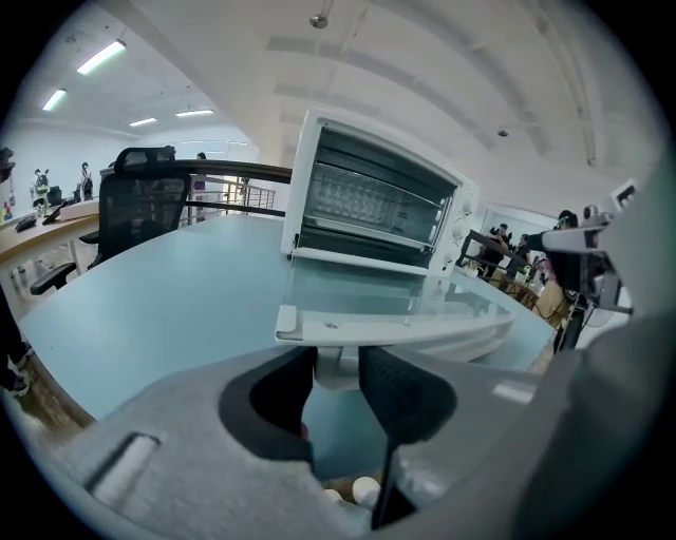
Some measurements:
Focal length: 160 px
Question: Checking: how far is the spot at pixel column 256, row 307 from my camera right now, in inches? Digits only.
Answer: 6.7

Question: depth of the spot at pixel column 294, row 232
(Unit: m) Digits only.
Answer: 0.265

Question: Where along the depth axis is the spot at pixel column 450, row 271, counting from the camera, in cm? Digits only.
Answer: 37.1

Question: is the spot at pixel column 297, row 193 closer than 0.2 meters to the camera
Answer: no

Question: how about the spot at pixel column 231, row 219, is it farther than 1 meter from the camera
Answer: no

